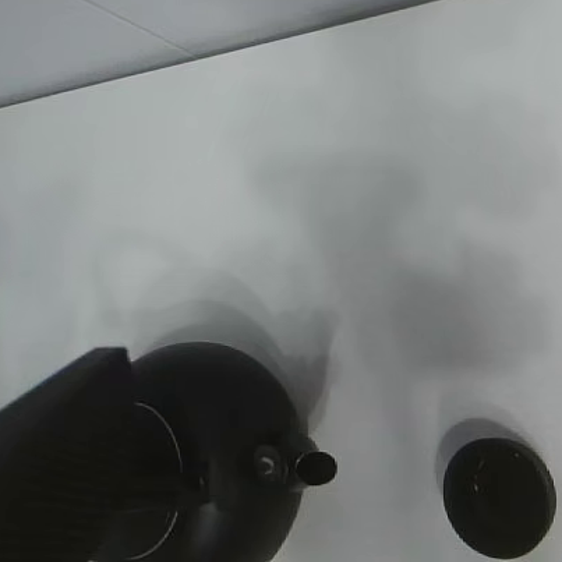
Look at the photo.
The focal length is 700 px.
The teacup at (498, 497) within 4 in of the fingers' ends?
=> no
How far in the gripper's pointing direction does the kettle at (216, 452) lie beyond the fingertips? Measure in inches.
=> 6.4 in
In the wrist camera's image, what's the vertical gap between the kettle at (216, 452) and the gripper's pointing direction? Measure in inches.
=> 5.9 in down
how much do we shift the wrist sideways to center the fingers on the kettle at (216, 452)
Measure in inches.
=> 2.8 in left
